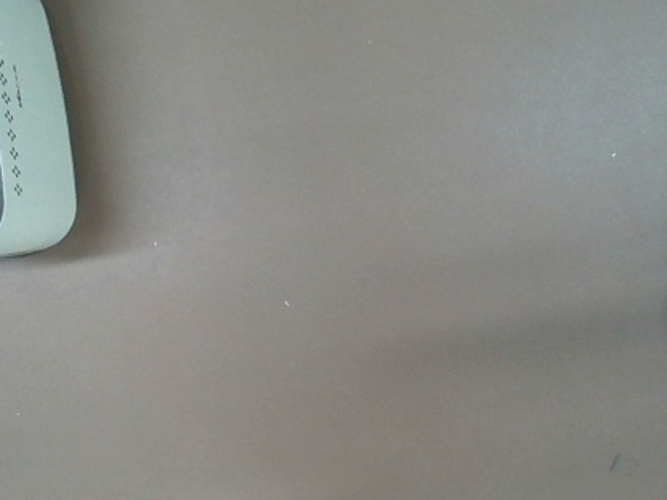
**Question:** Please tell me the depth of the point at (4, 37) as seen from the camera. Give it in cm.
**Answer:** 45.9 centimetres.

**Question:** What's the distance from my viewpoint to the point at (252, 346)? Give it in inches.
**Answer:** 24.1 inches.

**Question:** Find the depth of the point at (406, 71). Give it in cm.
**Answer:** 60.9 centimetres.

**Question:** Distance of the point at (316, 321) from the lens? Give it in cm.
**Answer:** 61.6 centimetres.

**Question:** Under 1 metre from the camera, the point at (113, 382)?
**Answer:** Yes.

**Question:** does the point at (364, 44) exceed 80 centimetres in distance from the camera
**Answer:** No.

